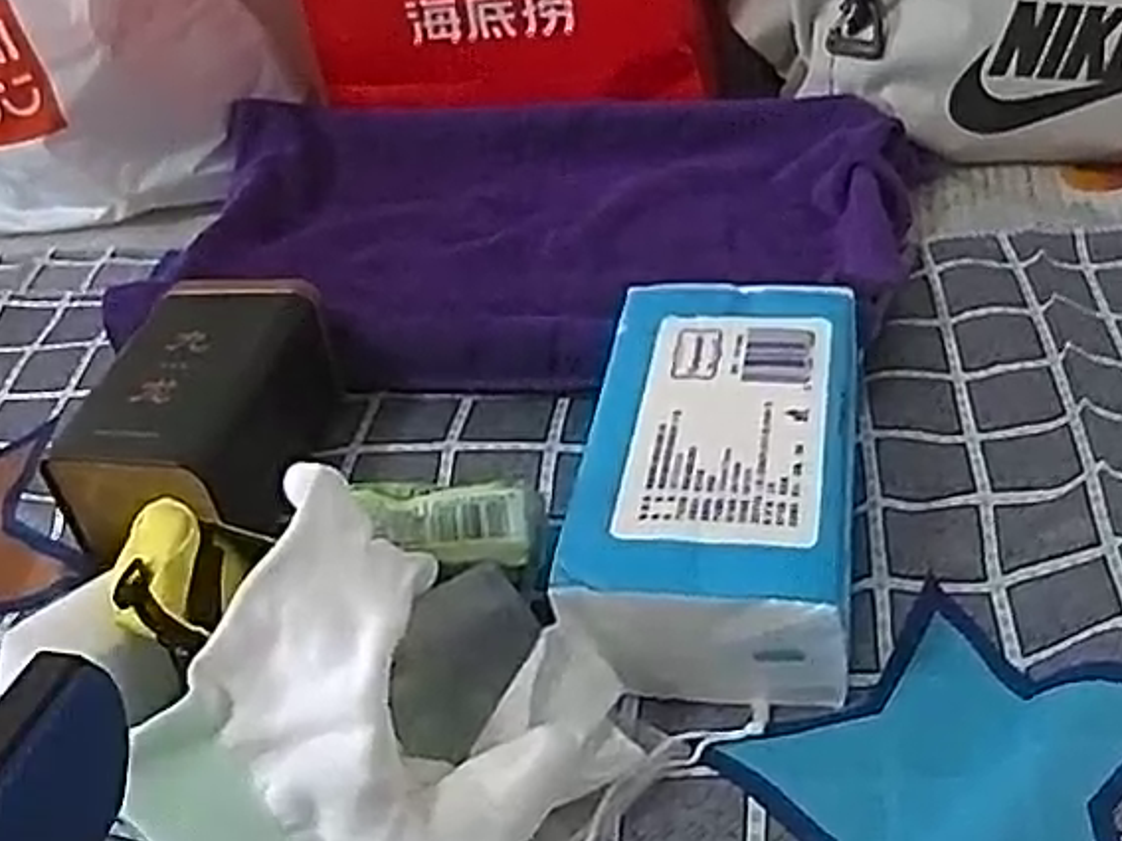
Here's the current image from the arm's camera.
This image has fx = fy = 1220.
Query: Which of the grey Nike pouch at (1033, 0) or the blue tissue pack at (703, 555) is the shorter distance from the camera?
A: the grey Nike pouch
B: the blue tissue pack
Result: B: the blue tissue pack
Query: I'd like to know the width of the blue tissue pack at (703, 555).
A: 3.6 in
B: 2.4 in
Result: A: 3.6 in
